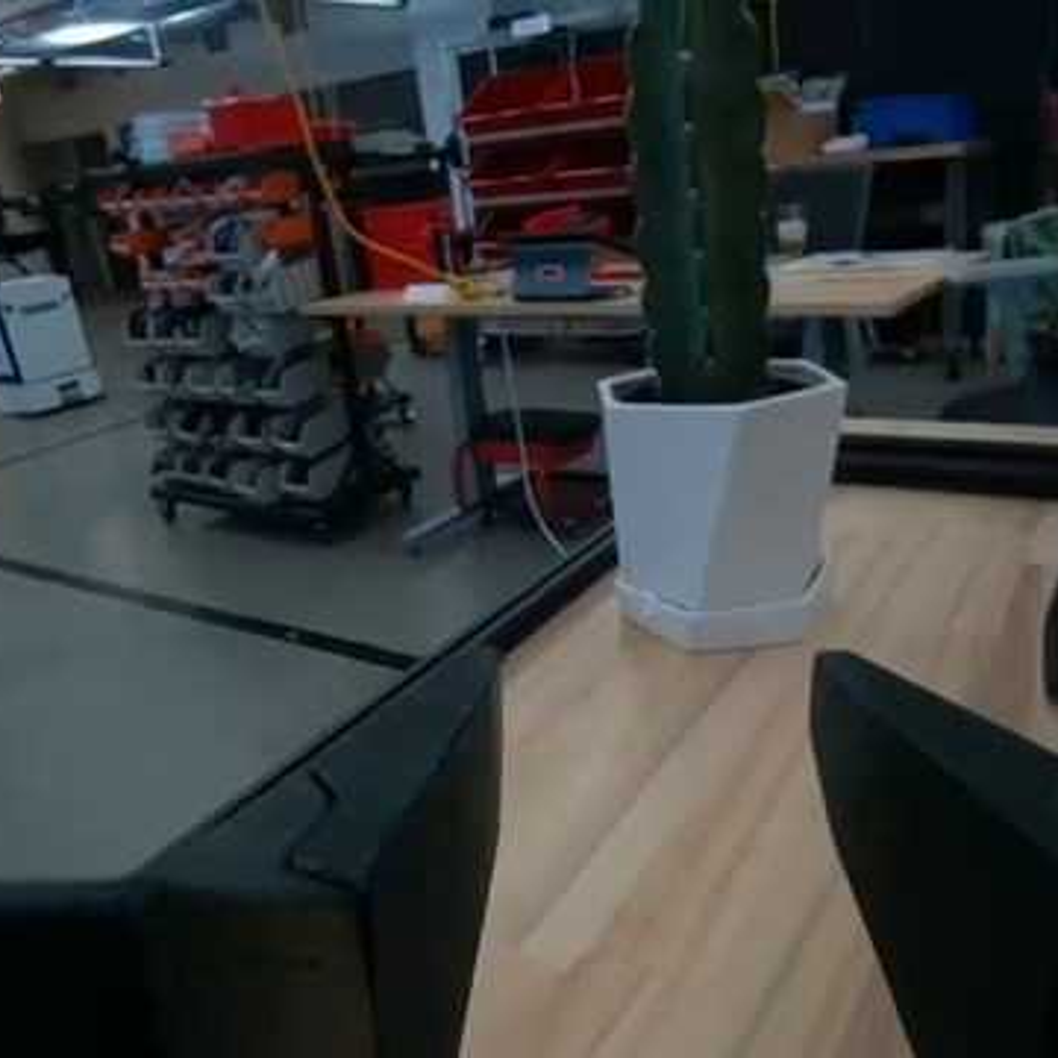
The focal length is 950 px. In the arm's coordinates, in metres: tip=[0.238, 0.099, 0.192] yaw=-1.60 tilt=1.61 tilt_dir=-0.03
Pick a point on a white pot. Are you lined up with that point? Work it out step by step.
White pot: at (715, 506)
Where the gripper would land, going straight down: below the image
Error right in the image ≈ 0.056 m
Error up in the image ≈ 0.382 m
Image right, in the arm's axes = (cos(yaw), sin(yaw)) = (cos(-1.60), sin(-1.60)) = (-0.029, -1.000)
Image up, in the arm's axes = (-sin(yaw), cos(yaw)) = (1.000, -0.029)
Move = error right × image right + error up × image up = 0.056 × (-0.029, -1.000) + 0.382 × (1.000, -0.029) = (0.380, -0.067) m
Target = tip + move = (0.238, 0.099) + (0.380, -0.067) = (0.618, 0.032) m
Length of the move = √(0.380² + (-0.067)²) = 0.386 m
Lined up (within 0.02 m)? 0.386 ≥ 0.02, so no
